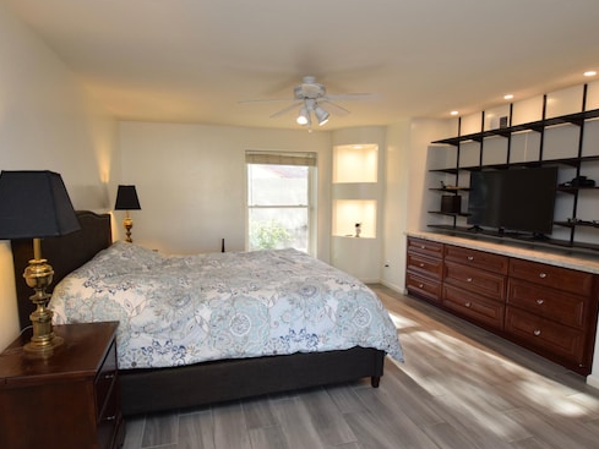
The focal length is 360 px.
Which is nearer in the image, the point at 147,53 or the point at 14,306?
the point at 14,306

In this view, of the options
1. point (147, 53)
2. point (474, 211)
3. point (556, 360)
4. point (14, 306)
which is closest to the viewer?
point (14, 306)

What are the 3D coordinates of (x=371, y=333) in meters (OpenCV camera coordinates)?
(0.51, 0.77, 2.54)

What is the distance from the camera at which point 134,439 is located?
2.06 meters

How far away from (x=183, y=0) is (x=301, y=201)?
4144 millimetres

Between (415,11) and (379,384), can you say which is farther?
(379,384)

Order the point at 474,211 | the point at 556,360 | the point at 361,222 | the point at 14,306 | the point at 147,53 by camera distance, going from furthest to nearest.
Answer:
the point at 361,222, the point at 474,211, the point at 556,360, the point at 147,53, the point at 14,306

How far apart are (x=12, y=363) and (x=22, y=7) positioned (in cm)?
190

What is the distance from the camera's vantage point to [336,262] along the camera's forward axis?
5930 mm

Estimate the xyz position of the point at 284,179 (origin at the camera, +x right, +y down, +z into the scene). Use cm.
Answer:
(-24, -72, 583)

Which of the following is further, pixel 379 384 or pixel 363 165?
pixel 363 165

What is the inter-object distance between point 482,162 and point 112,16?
419 cm

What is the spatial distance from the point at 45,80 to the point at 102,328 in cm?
180

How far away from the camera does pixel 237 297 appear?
239cm

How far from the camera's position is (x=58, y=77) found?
2702mm

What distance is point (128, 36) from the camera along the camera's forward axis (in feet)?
7.69

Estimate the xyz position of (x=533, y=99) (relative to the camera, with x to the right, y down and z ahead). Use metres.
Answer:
(2.46, -1.31, 3.92)

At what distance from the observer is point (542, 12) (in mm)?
2106

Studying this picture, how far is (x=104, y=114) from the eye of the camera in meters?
4.07

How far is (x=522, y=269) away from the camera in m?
3.37

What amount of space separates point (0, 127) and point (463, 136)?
15.1 feet

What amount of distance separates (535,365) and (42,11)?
14.2ft

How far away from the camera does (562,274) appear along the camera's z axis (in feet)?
9.85
